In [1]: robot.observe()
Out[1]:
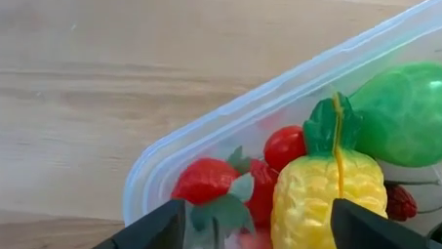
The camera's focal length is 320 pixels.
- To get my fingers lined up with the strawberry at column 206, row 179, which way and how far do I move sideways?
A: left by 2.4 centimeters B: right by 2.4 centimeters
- A: left by 2.4 centimeters
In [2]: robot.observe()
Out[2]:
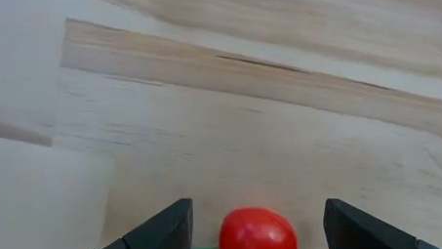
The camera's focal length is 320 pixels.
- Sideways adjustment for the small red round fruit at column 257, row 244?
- left by 0.3 centimeters
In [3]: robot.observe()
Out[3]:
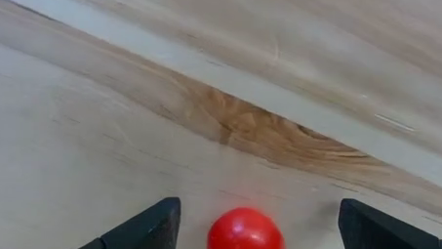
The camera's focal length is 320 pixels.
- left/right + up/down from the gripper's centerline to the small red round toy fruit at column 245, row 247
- left by 0.7 centimeters and down by 0.6 centimeters
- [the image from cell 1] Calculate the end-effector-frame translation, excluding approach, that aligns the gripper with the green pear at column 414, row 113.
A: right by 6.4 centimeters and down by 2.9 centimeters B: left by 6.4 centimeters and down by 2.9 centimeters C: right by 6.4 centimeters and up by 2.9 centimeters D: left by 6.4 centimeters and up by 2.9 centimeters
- C: right by 6.4 centimeters and up by 2.9 centimeters
